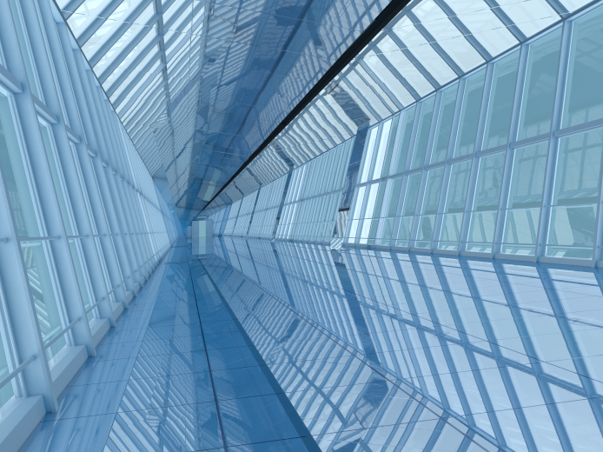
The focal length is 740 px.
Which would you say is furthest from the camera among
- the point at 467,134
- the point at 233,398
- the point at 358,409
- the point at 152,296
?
the point at 467,134

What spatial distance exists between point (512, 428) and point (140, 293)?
10.3 m

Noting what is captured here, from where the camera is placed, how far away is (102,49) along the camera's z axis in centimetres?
1427

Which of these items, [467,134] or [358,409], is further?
[467,134]

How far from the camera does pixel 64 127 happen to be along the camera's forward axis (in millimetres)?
8635

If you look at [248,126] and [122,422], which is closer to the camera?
[122,422]

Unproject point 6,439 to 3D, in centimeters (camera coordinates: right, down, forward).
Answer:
(-130, 88, 388)

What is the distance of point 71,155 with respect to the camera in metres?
8.65

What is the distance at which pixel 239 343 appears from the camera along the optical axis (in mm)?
6827

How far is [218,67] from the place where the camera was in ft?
47.4

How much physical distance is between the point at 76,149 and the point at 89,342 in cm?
454

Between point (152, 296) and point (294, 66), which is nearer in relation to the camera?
point (152, 296)

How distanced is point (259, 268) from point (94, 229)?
16410mm

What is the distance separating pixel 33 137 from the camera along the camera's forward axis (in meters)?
6.70

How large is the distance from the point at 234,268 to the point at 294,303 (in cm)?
961

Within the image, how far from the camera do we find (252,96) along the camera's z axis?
56.1ft

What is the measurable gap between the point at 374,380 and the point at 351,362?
24.9 inches

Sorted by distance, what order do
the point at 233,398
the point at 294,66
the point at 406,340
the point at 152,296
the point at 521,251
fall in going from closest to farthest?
the point at 233,398, the point at 406,340, the point at 152,296, the point at 294,66, the point at 521,251

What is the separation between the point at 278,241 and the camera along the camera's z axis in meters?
44.9

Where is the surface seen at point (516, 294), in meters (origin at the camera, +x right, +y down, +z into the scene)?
(2.45, 0.75, 8.92)

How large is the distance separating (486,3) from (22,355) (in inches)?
315

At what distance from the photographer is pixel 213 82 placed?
15997mm

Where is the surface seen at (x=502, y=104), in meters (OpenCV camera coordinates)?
(10.22, -5.83, 37.15)
